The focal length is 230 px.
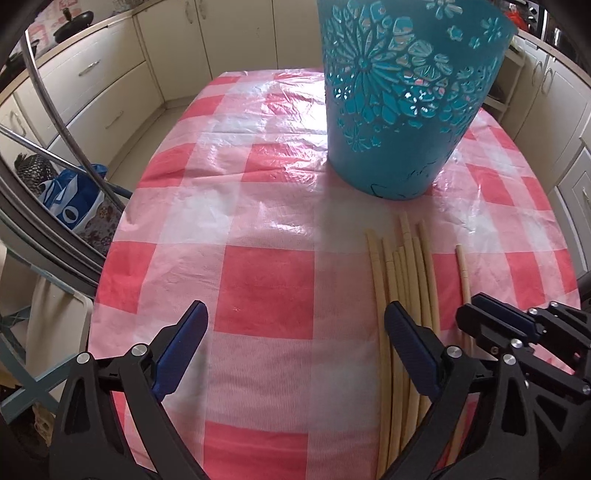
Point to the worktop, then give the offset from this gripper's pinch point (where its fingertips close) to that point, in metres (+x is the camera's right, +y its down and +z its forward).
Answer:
(266,288), offset (-0.016, -0.006, 0.001)

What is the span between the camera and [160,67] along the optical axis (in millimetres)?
839

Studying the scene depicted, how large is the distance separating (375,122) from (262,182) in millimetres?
96

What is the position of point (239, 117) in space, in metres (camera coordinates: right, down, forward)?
(-0.060, -0.135, 0.220)

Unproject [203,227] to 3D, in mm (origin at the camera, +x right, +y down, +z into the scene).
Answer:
(-64, -9, 153)

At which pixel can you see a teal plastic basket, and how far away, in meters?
(403,99), 0.089 meters

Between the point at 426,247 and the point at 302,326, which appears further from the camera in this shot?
the point at 426,247

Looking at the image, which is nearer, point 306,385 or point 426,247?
point 306,385

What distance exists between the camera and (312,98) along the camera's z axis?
0.794 ft

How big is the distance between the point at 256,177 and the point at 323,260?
3.35 inches

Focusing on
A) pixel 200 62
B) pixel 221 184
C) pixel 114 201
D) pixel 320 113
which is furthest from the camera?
pixel 200 62

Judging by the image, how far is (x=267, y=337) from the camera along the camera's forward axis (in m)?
0.117

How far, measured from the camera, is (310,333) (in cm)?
11.8

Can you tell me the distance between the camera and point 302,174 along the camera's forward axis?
17.6cm

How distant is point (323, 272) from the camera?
136 mm

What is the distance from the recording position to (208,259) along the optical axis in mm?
141

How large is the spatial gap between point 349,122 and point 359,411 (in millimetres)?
170

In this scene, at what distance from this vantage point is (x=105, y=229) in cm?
48.0

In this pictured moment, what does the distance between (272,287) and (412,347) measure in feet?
0.276
